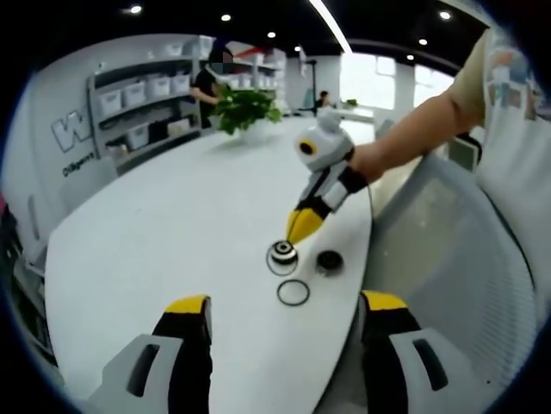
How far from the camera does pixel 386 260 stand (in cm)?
28.1

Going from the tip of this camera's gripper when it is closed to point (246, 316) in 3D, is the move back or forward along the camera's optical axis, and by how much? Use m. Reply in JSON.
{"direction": "forward", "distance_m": 0.094}

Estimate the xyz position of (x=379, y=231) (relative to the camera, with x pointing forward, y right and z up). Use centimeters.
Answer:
(34.2, 20.1, -4.2)

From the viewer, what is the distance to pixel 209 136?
1.190m

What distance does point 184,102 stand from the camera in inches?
83.75

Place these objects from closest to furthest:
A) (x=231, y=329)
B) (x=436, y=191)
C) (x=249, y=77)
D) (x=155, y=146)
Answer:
(x=231, y=329)
(x=436, y=191)
(x=155, y=146)
(x=249, y=77)

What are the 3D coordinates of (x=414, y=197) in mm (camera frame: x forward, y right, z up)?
(270, 240, 25)

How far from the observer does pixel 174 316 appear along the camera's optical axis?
76mm

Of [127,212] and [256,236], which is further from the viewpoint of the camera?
[127,212]

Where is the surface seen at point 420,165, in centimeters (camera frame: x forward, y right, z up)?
(25.9, 25.4, 8.5)

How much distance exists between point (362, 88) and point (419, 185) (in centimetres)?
507.3

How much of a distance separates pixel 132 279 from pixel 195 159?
649 millimetres

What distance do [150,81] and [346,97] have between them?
450.9cm

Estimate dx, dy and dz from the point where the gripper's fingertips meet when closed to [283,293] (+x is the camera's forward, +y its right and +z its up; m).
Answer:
(0.124, -0.002, -0.056)

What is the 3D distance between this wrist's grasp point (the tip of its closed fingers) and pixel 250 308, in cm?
13.6

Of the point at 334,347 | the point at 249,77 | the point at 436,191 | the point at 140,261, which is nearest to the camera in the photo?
the point at 334,347

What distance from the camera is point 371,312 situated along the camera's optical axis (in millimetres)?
79

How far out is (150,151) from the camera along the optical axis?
194.0cm

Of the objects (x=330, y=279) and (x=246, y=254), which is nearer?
(x=330, y=279)

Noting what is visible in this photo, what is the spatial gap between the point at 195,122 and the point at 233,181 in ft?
8.481

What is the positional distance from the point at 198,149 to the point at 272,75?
11.665 ft

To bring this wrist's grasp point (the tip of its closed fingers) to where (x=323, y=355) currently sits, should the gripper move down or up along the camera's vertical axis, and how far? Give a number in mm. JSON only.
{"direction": "down", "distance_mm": 111}

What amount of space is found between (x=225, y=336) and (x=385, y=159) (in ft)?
1.155

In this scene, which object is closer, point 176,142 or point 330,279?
point 330,279

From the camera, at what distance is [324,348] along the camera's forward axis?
17.1cm

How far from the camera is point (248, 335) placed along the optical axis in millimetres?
188

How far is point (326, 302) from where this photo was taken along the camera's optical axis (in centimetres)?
22.4
